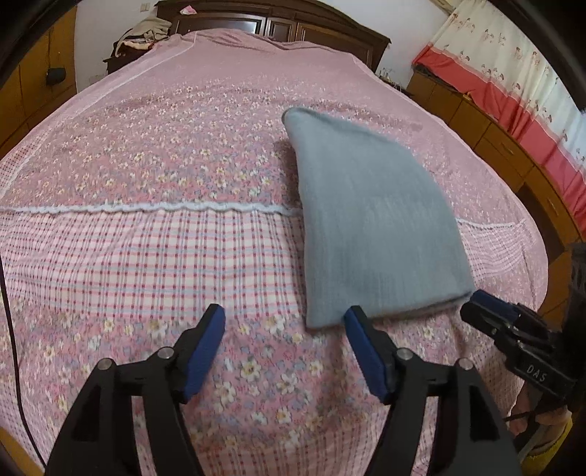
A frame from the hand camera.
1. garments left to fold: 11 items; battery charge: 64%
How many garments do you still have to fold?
I have 11 garments left to fold.
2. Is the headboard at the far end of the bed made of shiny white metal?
No, the headboard is dark brown wood.
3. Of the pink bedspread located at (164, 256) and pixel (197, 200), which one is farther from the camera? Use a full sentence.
In this photo, of pixel (197, 200) and the pink bedspread located at (164, 256), the more distant one is pixel (197, 200).
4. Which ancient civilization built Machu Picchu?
Machu Picchu was built by the Inca in the 15th century, so it isn't strictly ancient.
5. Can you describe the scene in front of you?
I'm looking at a bed with a patterned pink cover and a folded grey-blue piece of fabric lying on it. There is a dark wooden headboard at the far end, with wooden furniture and a red and white curtain to the right. Black gripper fingers are at the bottom, and a hand holding a black device is at the right edge.
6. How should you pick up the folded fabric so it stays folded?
Pinch all its layers together and lift slowly.
